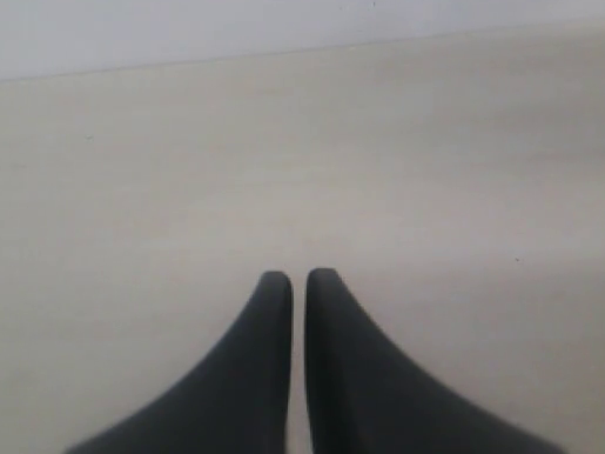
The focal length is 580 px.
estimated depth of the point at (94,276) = 15.9 inches
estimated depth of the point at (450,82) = 22.2 inches
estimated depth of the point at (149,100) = 23.6 inches
